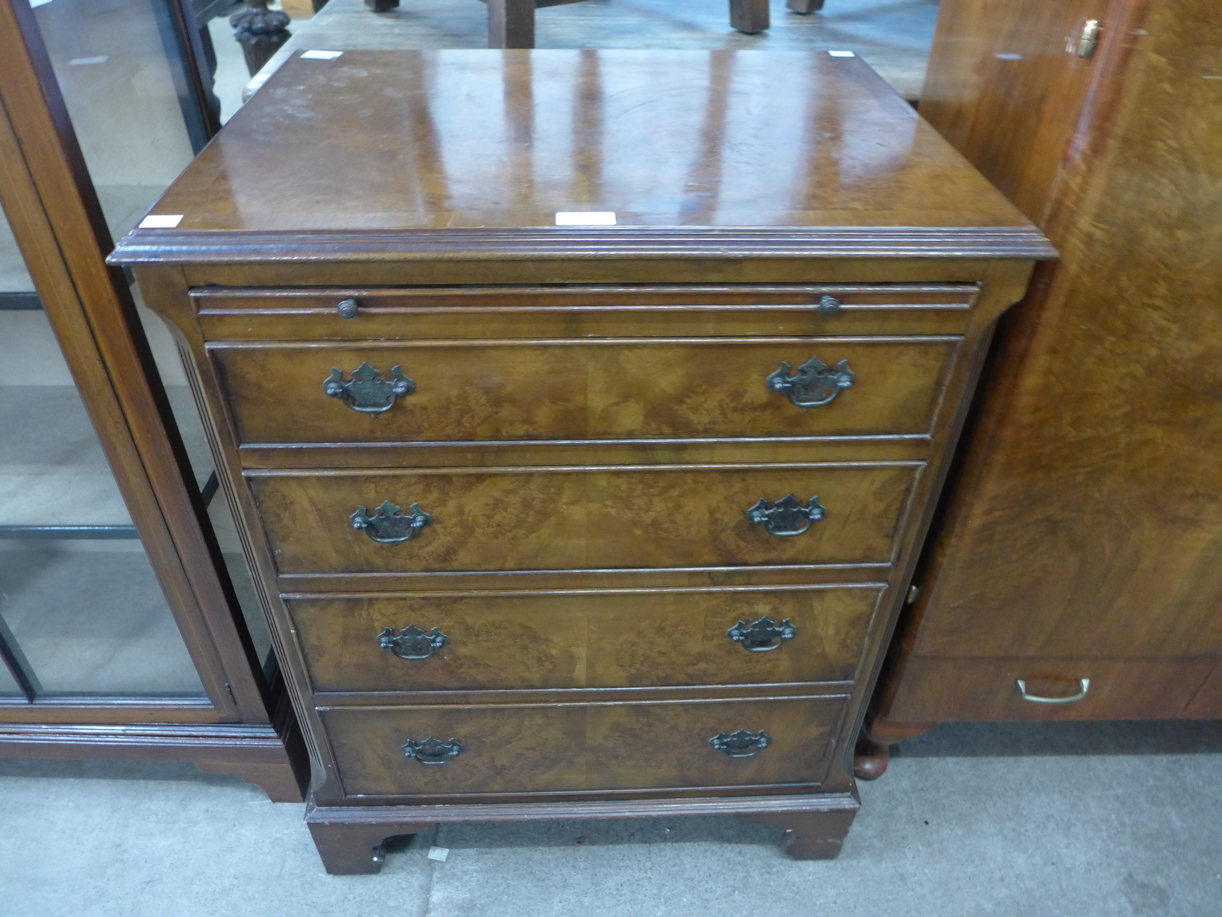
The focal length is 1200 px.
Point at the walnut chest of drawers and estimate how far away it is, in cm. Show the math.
Location: (581, 418)
Opposite edges: (515, 814), (639, 59)
Apparent size = √((639 − 515)² + (814 − 59)²) = 765 px
Physical size ≈ 77.0 cm
Distance from the camera = focal length × physical size / apparent size = 1200 × 77.0 / 765 = 120.8 cm
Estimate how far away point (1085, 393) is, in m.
1.228
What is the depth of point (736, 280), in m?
1.078
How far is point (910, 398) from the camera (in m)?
1.157
